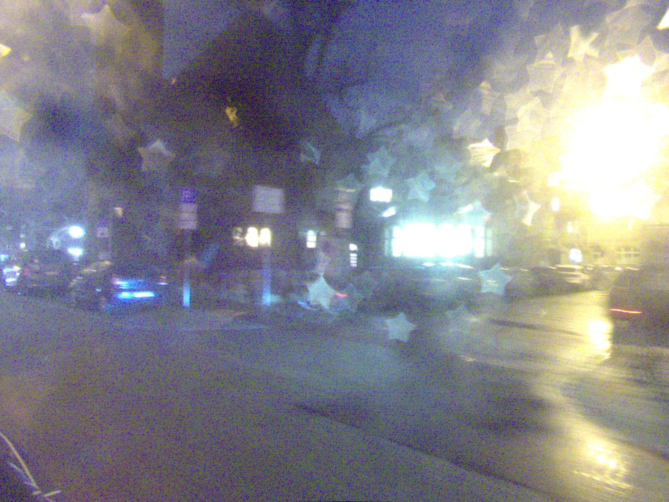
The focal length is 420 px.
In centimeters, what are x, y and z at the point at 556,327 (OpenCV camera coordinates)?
(546, 182, 1008)

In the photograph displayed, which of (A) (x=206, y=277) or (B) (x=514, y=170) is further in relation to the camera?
(B) (x=514, y=170)

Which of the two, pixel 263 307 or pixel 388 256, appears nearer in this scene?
pixel 263 307

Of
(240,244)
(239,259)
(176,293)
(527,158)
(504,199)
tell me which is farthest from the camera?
(527,158)

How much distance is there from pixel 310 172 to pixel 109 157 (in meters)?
24.8

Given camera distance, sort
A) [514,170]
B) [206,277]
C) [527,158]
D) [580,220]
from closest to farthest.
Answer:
[206,277], [514,170], [580,220], [527,158]

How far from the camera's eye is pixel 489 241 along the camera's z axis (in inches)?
1314

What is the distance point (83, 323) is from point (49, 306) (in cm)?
533

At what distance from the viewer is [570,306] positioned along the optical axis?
49.5 feet

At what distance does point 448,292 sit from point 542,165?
56.8m

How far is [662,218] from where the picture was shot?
137ft

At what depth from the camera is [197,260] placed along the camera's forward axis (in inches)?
1115

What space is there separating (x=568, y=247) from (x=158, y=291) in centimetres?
5797

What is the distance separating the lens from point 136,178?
28966 millimetres

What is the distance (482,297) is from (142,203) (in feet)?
79.0

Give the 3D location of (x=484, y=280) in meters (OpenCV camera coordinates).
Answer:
(5.35, 1.01, 14.65)

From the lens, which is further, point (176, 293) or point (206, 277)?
point (176, 293)

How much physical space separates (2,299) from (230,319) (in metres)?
11.8

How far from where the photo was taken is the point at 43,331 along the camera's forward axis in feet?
30.2

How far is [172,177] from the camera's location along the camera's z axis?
2988 centimetres

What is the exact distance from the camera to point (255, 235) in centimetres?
3231

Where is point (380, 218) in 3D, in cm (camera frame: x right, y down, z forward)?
(391, -265, 3516)

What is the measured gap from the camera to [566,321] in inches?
442
